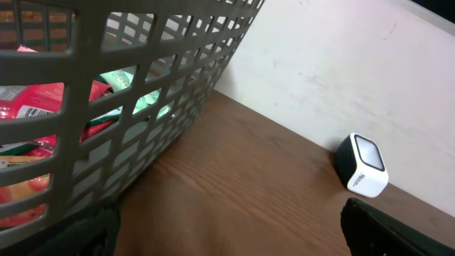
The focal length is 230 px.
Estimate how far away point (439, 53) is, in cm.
48.4
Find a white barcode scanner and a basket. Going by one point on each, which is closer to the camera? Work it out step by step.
White barcode scanner: pixel (359, 166), depth ≈ 47.5 cm
Basket: pixel (81, 32), depth ≈ 6.7 cm
Compare the depths: 6.7 < 47.5
Closer: basket
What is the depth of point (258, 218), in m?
0.326
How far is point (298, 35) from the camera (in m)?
0.524
